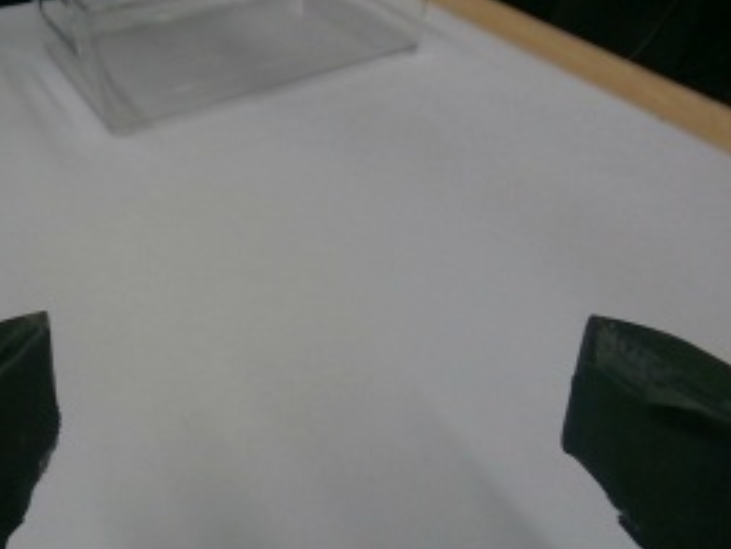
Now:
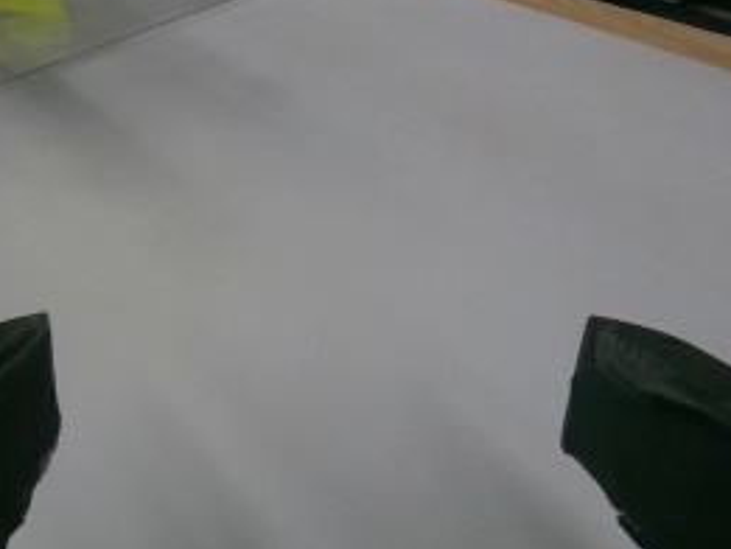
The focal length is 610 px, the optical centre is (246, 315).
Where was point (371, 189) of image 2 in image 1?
[468, 300]
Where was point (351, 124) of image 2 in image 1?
[458, 223]
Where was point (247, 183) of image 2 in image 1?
[347, 274]
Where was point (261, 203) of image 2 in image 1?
[359, 298]
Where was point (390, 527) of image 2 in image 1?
out of view
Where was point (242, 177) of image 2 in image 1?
[343, 266]
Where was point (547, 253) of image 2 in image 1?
hidden
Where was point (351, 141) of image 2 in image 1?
[455, 242]
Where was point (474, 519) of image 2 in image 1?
out of view
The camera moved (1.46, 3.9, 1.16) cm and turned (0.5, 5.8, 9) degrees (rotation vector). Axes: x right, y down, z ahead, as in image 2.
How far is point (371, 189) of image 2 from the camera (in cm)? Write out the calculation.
Same point in image 1: (468, 300)
Lens distortion: small
Without the rotation = (468, 300) rotated by (-0.5, -5.8, -9) degrees = (396, 277)
Shift in y = 277 - 189 = 88 px
Pixels from centre = 277 - 315 = -38 px
Depth = (focal length × move down - pixels from centre × move ahead) / shift = (610 × 3.9 - (-38) × 1.16) / 88 = (2379 - (-44.08)) / 88 = 2423.08 / 88 = 27.5 cm
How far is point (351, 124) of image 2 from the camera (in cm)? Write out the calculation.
Same point in image 1: (458, 223)
Lens distortion: small
Without the rotation = (458, 223) rotated by (-0.5, -5.8, -9) degrees = (375, 205)
Shift in y = 205 - 124 = 81 px
Pixels from centre = 205 - 315 = -110 px
Depth = (focal length × move down - pixels from centre × move ahead) / shift = (610 × 3.9 - (-110) × 1.16) / 81 = (2379 - (-127.6)) / 81 = 2506.6 / 81 = 30.9 cm
